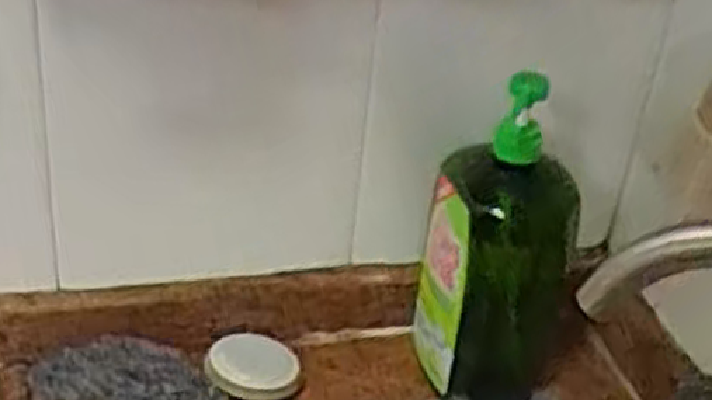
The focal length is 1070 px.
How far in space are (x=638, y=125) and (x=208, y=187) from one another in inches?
20.10

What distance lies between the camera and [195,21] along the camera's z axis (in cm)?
87.0

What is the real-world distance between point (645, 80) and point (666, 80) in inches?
0.89

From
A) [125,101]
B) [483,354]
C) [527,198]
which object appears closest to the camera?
[527,198]

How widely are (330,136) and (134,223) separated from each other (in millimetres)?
354

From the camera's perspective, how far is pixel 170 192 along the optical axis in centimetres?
128.0

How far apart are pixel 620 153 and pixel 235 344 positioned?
0.394 metres

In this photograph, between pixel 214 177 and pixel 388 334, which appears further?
pixel 214 177

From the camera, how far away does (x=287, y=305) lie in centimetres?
93.9

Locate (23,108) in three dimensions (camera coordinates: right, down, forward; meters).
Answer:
(-0.321, -0.088, 1.032)

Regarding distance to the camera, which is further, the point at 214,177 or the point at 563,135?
the point at 214,177

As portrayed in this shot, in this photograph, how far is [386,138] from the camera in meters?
1.124

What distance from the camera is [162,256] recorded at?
4.604ft

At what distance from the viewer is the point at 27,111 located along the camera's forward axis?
1044 millimetres

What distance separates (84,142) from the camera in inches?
46.03

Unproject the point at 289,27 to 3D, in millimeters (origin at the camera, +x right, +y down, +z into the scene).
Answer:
(-53, -138, 862)

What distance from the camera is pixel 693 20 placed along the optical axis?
89.9cm

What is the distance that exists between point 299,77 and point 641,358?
39.6 cm

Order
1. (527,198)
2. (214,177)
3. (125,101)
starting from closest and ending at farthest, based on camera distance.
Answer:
(527,198)
(125,101)
(214,177)

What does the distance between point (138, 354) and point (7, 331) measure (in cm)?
11.6

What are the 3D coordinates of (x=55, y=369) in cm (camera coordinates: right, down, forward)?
(-24.9, 14.1, 87.8)

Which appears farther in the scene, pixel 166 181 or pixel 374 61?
pixel 166 181

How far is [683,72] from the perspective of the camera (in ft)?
3.069
